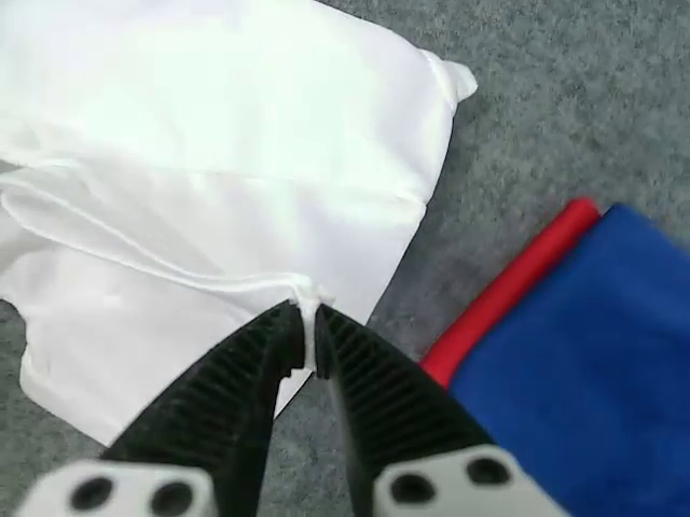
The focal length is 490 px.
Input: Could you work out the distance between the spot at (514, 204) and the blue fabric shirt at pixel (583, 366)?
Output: 3.5 in
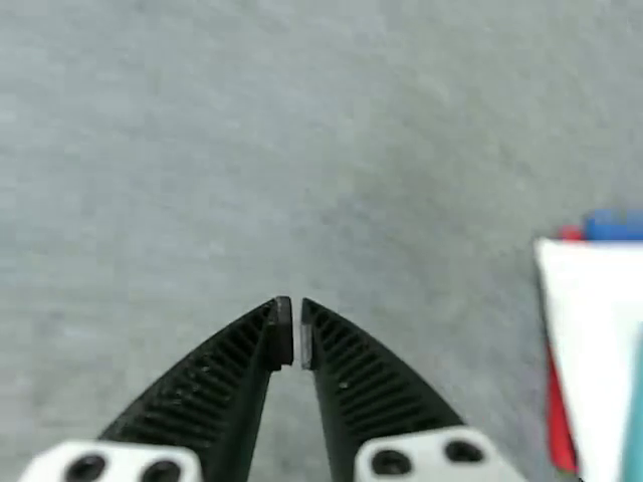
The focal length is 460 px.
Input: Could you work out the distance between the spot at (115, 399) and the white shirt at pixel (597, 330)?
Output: 10.0 in
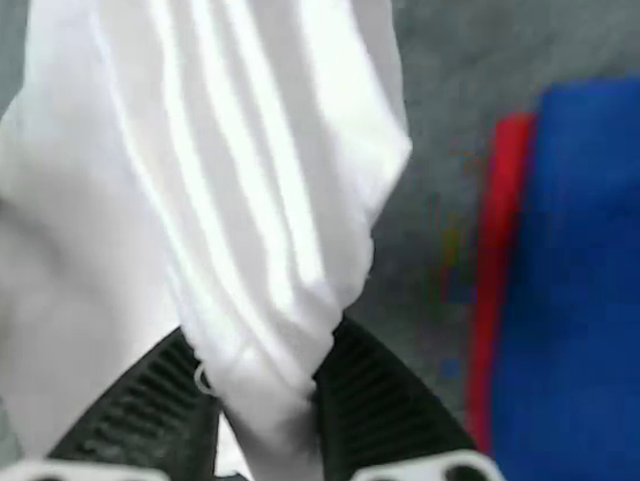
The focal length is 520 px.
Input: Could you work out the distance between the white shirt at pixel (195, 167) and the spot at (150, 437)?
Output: 1.5 in
